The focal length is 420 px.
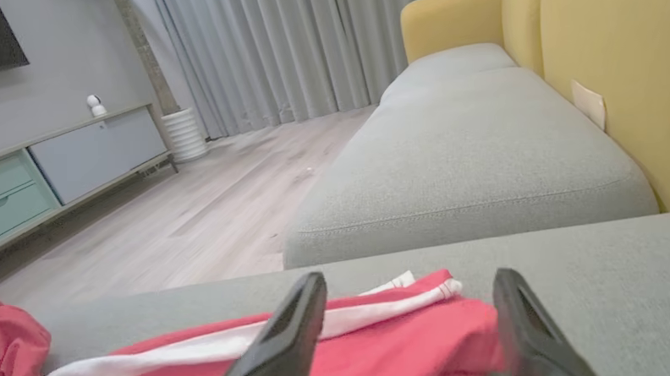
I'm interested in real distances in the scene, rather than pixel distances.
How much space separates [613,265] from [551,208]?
25.1cm

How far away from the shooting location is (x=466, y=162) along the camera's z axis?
63.8 centimetres

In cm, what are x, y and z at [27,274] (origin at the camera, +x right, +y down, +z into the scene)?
(-136.0, 39.2, 201.9)

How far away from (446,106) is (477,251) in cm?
71.7

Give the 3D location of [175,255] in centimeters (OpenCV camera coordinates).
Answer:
(-60.3, 26.5, 168.7)

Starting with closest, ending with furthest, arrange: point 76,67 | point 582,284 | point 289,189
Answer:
point 582,284 < point 289,189 < point 76,67

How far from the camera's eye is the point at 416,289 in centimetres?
28.8

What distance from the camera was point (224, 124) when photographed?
429.0 centimetres

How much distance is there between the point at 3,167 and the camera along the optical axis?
2.159 meters

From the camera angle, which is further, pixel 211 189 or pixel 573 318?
pixel 211 189

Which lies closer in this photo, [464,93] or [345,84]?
[464,93]

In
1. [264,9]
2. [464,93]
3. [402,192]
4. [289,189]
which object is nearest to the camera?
[402,192]

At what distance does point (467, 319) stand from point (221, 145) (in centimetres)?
380.3

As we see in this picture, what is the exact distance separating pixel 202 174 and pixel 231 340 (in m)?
2.816

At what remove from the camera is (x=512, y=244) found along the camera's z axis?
36.5 centimetres

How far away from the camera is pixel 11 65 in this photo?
8.588 ft

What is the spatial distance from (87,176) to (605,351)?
2797mm

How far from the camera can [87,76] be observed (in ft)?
10.476

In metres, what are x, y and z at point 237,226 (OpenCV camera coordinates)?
(-0.394, 0.165, 1.788)

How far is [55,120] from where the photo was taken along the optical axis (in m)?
2.885

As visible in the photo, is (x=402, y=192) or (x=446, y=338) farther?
(x=402, y=192)

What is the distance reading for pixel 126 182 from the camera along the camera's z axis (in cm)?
339.9

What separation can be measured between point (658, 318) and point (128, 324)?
462 mm
